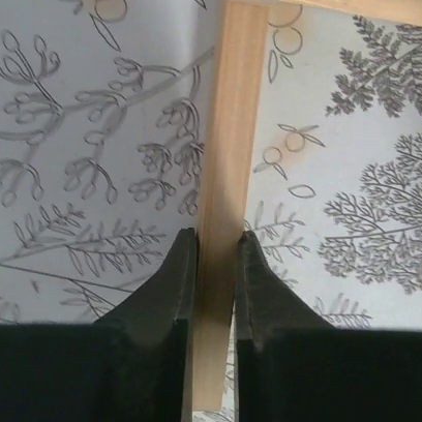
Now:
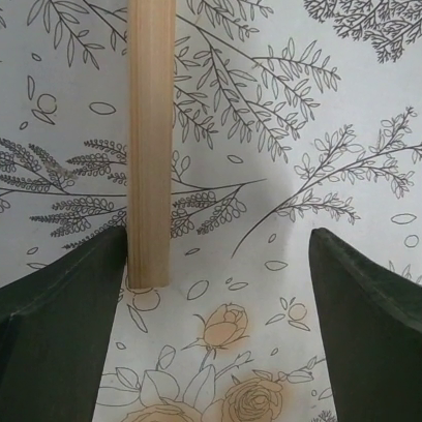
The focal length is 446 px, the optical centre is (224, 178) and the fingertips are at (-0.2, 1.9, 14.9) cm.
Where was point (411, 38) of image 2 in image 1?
out of view
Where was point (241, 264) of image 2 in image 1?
out of view
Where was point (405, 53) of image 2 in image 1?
out of view
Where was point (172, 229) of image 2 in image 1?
out of view
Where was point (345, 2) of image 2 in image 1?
[364, 255]
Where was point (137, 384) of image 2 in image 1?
out of view
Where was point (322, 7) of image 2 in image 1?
[342, 265]
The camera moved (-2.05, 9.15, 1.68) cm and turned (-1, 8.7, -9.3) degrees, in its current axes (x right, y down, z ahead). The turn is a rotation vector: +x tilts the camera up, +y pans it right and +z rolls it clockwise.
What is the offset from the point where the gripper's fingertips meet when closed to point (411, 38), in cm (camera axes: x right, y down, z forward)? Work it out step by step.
Match in image 1: out of view, so can't triangulate
Depth by eye ~ 16.1 cm
Right of the camera = (x - centre x) * depth / focal length = (411 - 224) * 16.1 / 446 = 6.8 cm
Down from the camera = (y - centre y) * depth / focal length = (38 - 178) * 16.1 / 446 = -5.1 cm
Offset = (right, down, depth) - fingertips = (6.8, -5.1, 16.1) - (-0.2, 1.9, 14.9) = (7.0, -7.0, 1.2) cm
Would the fingertips close on that exact spot? no
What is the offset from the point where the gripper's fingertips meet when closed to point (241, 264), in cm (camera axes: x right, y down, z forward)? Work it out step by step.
Match in image 1: out of view, so can't triangulate
Depth by eye ~ 16.5 cm
Right of the camera = (x - centre x) * depth / focal length = (241 - 224) * 16.5 / 446 = 0.6 cm
Down from the camera = (y - centre y) * depth / focal length = (264 - 178) * 16.5 / 446 = 3.2 cm
Offset = (right, down, depth) - fingertips = (0.6, 3.2, 16.5) - (-0.2, 1.9, 14.9) = (0.8, 1.3, 1.6) cm
Would the fingertips close on that exact spot? no
